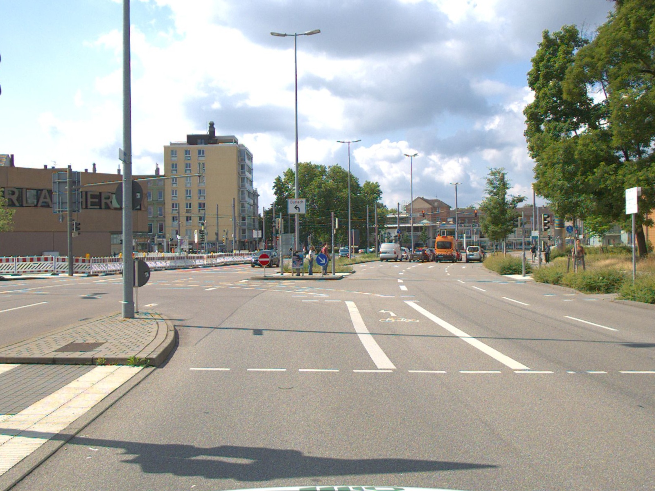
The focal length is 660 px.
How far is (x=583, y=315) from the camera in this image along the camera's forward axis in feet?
53.0

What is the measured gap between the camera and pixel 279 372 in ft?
27.0

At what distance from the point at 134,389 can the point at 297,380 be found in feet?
6.22

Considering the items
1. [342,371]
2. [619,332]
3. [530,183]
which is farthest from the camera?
[530,183]

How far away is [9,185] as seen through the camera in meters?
49.6

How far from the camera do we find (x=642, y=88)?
36.8 m

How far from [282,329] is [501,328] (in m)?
4.44

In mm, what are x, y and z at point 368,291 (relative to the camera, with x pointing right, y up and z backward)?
(1501, -1614, -24364)

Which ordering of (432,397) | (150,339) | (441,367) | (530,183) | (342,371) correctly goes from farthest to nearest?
1. (530,183)
2. (150,339)
3. (441,367)
4. (342,371)
5. (432,397)

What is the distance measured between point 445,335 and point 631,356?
3.34m

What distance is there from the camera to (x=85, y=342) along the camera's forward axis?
9.99m

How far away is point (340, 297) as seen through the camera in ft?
69.4

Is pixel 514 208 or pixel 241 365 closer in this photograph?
pixel 241 365

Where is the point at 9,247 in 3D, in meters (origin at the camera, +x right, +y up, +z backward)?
(-24.06, -0.17, -49.56)

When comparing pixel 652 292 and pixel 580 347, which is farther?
pixel 652 292

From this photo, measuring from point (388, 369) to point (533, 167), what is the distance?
1500 inches

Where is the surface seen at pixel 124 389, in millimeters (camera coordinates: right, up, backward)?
(-2225, -1509, -7220)

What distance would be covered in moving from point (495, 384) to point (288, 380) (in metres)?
2.44

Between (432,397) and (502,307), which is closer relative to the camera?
(432,397)

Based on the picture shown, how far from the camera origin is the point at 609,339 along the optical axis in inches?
467

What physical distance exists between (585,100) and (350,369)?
39.5 m

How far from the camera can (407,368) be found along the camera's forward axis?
873cm

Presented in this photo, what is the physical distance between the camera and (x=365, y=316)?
50.9ft
